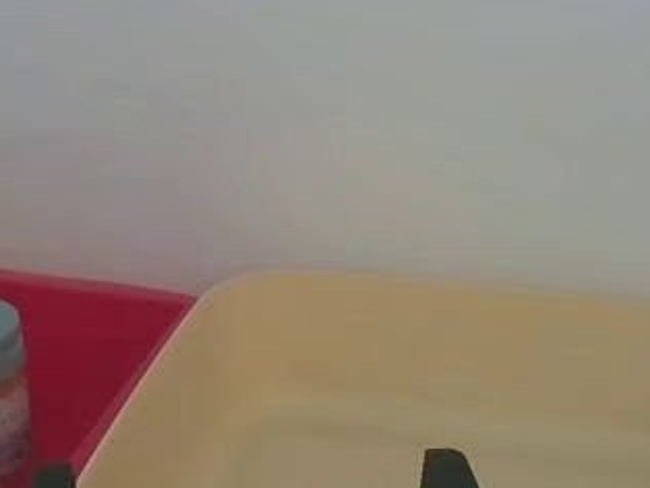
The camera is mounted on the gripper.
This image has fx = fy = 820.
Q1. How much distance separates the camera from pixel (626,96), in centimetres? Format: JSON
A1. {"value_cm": 37.5}

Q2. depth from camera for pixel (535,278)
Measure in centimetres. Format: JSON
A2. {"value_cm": 41.3}

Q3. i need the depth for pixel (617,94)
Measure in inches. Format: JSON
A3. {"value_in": 14.8}

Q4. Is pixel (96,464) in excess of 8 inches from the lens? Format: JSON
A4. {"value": true}

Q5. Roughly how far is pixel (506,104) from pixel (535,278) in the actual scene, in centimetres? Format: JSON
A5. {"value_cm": 8.7}

